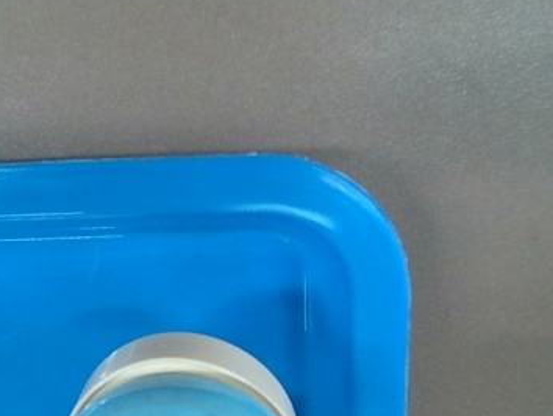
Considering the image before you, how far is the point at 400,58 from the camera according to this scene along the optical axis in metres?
0.178

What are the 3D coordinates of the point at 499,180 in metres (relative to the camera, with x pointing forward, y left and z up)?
(0.184, -0.064, 0.008)

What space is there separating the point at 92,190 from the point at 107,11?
5.6 cm

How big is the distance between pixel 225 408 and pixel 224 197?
0.053m

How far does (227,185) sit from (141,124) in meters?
0.043

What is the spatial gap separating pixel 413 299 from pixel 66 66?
12.5 centimetres

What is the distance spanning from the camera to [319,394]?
18.5cm

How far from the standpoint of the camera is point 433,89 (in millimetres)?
179

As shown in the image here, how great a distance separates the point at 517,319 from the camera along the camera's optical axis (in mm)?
191

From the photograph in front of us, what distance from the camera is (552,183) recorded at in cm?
18.5

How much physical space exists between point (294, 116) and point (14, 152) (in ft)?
0.276

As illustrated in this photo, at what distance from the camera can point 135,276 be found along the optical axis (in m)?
0.182

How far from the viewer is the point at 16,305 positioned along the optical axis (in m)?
0.182

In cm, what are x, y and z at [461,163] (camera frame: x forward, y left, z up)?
(18.3, -5.3, 1.3)

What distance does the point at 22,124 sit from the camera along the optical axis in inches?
6.94

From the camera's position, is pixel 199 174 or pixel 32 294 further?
pixel 32 294

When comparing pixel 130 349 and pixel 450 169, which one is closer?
pixel 130 349

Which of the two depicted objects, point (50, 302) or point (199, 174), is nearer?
point (199, 174)

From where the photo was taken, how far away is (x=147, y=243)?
0.593 feet

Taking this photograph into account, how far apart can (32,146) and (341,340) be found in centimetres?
10.7

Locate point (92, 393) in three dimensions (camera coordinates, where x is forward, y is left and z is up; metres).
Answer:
(0.130, 0.041, -0.042)
